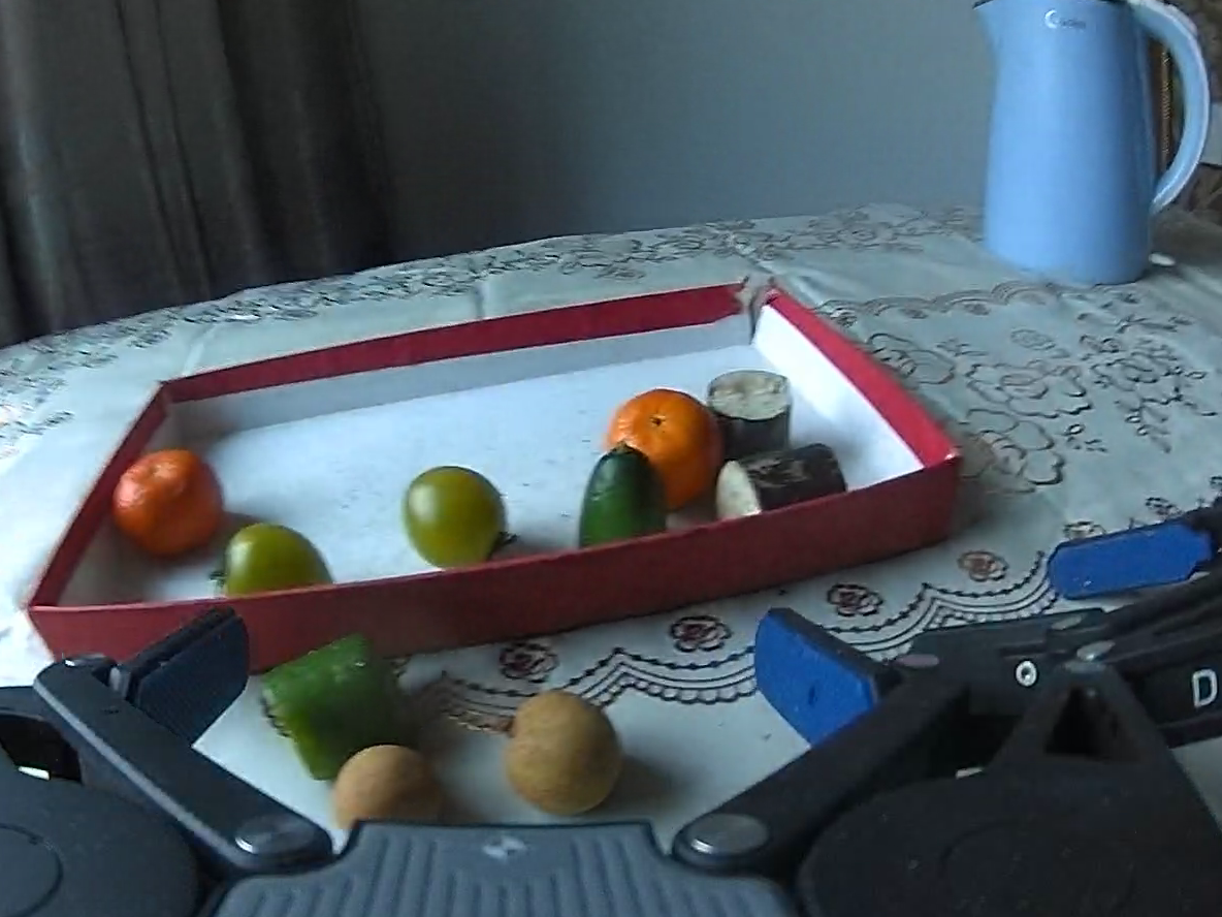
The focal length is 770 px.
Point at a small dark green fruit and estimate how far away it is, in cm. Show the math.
Position in the image: (621, 495)
Endpoints: (582, 499), (662, 485)
Apparent size = √((662 − 582)² + (499 − 485)²) = 81 px
Real size ≈ 2.7 cm
Distance from the camera = focal length × real size ÷ apparent size = 770 × 2.7 ÷ 81 = 25.7 cm
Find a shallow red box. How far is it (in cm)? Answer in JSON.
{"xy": [482, 603], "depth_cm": 21.7}
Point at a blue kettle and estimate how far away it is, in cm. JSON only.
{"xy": [1083, 133], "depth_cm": 41.7}
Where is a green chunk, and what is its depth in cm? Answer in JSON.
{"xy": [328, 701], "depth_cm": 17.9}
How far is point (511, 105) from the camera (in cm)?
119.4
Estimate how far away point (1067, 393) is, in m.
0.310
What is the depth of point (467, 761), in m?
0.189
